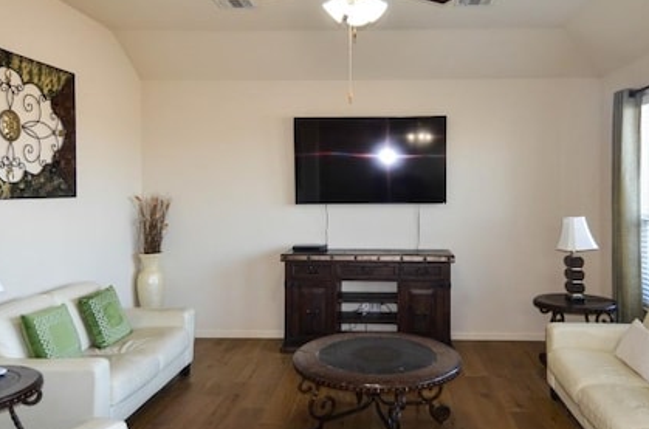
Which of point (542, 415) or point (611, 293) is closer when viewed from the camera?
point (542, 415)

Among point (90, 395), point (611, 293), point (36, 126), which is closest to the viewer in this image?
point (90, 395)

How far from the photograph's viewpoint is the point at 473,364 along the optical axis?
437 centimetres

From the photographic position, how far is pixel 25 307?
330cm

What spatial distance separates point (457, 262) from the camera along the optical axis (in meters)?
5.13

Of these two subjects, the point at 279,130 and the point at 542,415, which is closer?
the point at 542,415

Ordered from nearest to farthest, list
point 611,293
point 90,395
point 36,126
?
1. point 90,395
2. point 36,126
3. point 611,293

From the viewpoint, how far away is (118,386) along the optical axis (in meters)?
3.08

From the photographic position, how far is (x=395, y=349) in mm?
3259

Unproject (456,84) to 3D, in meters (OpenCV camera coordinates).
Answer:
(1.38, -1.35, 5.09)

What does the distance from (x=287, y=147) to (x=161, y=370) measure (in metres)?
2.57

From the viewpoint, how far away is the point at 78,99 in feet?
14.1

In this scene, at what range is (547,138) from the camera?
5.02 meters

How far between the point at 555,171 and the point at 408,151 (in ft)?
5.10

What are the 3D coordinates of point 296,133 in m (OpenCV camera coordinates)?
(-0.28, -0.83, 5.16)

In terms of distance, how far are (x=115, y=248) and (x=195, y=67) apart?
1976 mm

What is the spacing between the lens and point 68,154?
13.6 feet

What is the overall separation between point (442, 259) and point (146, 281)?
290 cm

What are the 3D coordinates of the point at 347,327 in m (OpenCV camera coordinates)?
(0.24, 1.15, 4.98)

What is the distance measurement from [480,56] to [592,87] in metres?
1.26

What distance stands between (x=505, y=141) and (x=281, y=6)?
2619 mm

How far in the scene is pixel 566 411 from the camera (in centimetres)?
337
